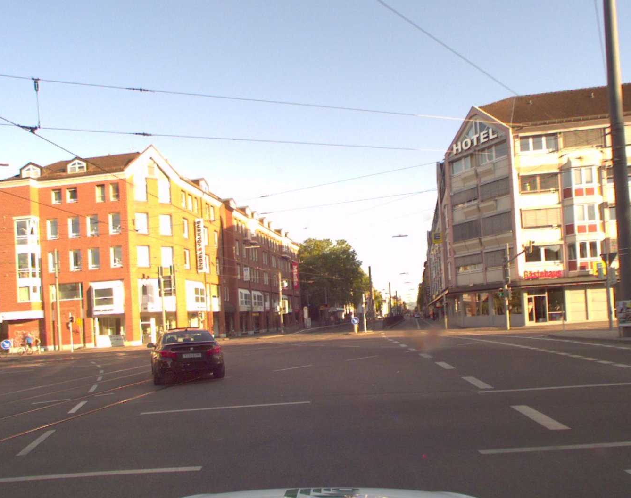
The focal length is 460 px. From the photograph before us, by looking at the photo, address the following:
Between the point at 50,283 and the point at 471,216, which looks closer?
the point at 471,216

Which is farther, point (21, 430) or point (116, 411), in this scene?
point (116, 411)

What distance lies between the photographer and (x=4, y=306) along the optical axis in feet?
147

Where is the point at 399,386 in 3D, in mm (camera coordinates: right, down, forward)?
(1784, 2893, 9420)

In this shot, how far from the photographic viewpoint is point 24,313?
145 ft

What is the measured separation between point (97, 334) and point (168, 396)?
39.0 m

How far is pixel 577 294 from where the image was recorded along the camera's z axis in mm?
37608

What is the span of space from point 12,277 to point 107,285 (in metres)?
9.57

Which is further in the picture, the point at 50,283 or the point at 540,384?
the point at 50,283

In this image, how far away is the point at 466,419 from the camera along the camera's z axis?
6.28 meters

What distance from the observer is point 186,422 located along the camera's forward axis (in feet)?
23.2

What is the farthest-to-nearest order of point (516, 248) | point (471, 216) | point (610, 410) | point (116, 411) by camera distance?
point (471, 216) → point (516, 248) → point (116, 411) → point (610, 410)

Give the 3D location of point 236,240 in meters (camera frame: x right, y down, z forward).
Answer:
(-10.84, -0.90, 63.11)

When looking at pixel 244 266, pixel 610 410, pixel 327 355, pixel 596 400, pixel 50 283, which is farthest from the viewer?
pixel 244 266

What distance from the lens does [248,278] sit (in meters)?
64.1

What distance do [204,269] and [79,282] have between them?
483 inches

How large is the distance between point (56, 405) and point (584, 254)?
40087 mm

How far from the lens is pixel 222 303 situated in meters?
56.4

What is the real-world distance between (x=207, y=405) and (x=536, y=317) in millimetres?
41189

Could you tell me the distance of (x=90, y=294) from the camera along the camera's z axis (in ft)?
147

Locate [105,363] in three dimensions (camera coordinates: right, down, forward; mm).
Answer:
(-10277, 5559, 21809)

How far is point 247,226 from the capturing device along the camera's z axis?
223 ft

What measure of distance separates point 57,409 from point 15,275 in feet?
142
